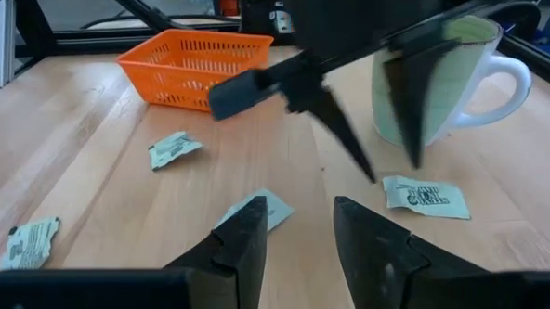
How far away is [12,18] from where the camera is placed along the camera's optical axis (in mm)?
433

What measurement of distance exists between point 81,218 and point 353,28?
0.764ft

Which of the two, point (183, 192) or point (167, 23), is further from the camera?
point (167, 23)

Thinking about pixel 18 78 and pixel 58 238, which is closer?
pixel 58 238

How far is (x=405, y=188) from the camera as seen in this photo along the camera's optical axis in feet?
0.78

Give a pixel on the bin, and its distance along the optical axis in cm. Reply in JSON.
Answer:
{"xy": [199, 62], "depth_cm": 41.9}

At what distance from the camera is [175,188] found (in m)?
0.25

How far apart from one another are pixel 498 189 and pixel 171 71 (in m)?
0.32

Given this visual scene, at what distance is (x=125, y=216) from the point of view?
8.98 inches

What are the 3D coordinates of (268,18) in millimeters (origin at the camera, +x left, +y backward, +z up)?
(11, -474, 215)

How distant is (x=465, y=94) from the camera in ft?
0.77

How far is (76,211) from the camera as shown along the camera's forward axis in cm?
23.3

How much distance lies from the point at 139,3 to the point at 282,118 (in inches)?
12.40

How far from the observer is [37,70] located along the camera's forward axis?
1.472 feet

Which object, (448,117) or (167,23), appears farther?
(167,23)

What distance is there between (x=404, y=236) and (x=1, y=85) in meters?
0.54

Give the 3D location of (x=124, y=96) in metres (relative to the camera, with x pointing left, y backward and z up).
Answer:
(0.191, -0.379, 0.074)

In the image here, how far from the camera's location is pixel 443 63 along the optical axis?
21.6cm
